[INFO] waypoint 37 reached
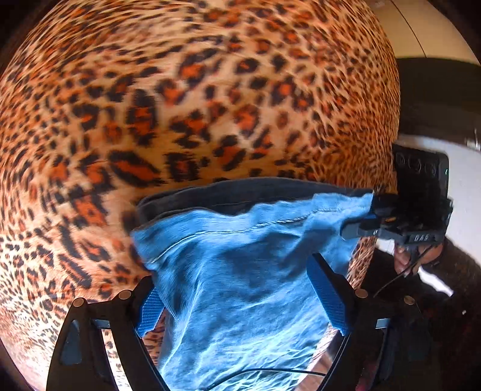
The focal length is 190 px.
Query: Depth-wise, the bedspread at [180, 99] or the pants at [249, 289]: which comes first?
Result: The bedspread.
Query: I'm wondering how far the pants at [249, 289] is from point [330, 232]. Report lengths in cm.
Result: 9.4 centimetres.
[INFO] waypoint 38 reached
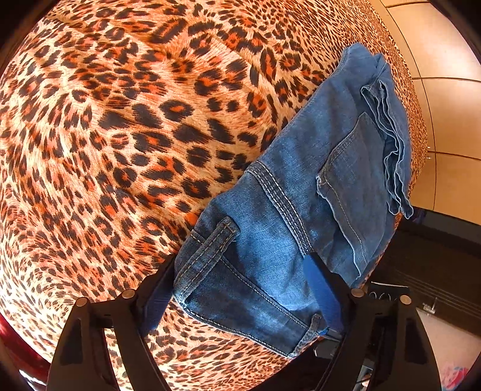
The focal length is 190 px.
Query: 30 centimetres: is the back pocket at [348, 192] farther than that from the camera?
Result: Nope.
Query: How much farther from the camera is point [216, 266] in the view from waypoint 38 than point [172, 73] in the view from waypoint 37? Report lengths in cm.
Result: 4.1 centimetres.
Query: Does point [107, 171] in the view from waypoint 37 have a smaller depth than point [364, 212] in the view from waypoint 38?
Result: Yep.
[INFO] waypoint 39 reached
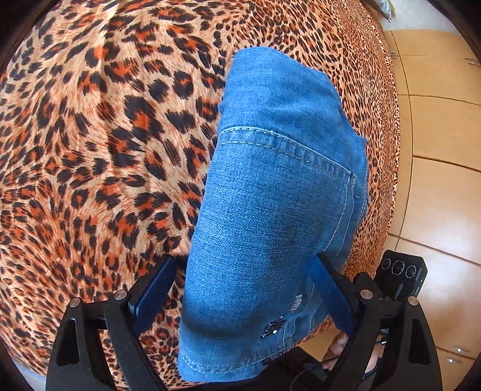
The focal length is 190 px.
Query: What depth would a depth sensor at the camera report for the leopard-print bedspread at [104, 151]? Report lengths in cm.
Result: 8.5 centimetres.
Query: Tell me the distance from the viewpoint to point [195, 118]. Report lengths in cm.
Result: 11.1 centimetres.
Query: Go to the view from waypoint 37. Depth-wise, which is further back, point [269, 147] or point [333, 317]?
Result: Point [269, 147].
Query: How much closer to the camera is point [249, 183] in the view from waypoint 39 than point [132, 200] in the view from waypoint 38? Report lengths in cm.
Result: 2.1 centimetres.
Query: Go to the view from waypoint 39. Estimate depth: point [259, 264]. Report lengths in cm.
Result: 9.4 centimetres.
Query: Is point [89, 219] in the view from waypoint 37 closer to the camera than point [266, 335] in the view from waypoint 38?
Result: Yep.
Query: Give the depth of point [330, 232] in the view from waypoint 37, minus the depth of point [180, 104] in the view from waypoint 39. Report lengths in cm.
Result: 6.0 centimetres.
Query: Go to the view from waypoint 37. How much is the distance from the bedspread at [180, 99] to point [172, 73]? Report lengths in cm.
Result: 1.7 centimetres.
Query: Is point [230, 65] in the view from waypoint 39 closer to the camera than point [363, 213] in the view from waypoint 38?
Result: Yep.
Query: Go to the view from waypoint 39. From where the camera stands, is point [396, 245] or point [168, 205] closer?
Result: Point [168, 205].
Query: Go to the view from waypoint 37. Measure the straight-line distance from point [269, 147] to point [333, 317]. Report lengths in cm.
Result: 10.9 centimetres.
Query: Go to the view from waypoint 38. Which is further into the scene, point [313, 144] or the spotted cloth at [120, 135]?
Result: Point [313, 144].
